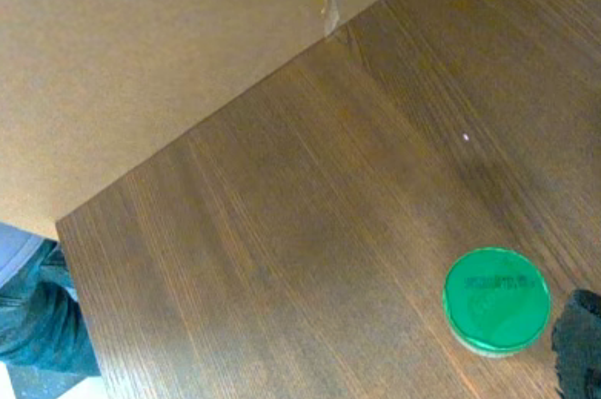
[request] Once the photo is flipped left to right, which side of the frame holds the green-capped round jar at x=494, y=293, right or left?
[reply] left
[request] To slide the green-capped round jar away from the centre of the photo, which side of it should I push, right or left?
[reply] left
